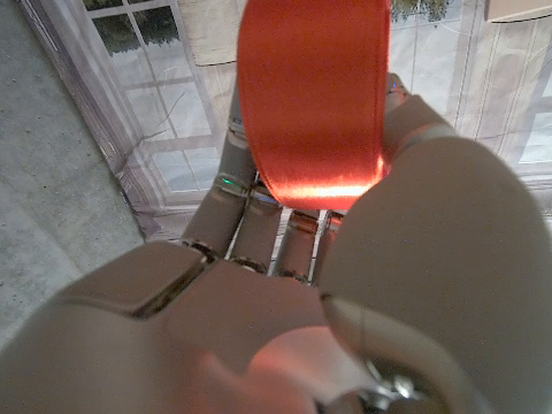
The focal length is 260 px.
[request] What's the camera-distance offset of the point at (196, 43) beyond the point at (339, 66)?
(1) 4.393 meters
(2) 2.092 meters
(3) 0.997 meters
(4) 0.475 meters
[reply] 4
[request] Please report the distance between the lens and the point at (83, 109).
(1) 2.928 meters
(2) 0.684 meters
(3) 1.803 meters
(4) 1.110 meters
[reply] 2
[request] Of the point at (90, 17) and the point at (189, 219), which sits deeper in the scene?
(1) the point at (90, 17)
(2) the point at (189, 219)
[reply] 2
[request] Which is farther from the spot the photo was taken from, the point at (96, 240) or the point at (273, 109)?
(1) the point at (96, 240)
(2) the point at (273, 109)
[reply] 1
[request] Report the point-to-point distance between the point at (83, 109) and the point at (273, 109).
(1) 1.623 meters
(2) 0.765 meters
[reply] 2
